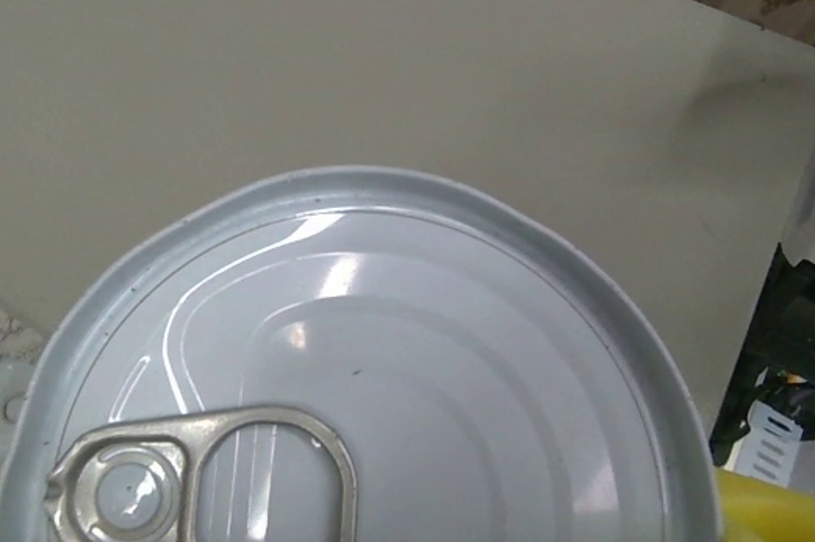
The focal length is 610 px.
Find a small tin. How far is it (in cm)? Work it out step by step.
Location: (355, 400)
Edges: (28, 397), (687, 397)
Span in the image = 687 - 28 = 659 px
Actual span ≈ 6.8 cm
Depth = focal length · actual span / span in the image = 610 · 6.8 / 659 = 6.3 cm
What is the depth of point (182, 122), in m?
0.191
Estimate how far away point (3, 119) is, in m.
0.192
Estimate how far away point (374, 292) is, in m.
0.068
